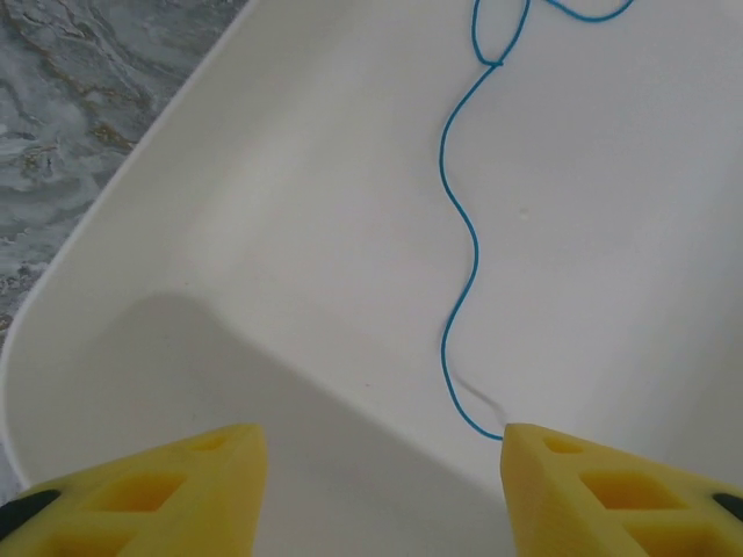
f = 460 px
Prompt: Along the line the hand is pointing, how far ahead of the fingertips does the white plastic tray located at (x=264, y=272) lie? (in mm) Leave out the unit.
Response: 120

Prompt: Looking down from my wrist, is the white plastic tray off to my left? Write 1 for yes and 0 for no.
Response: 1

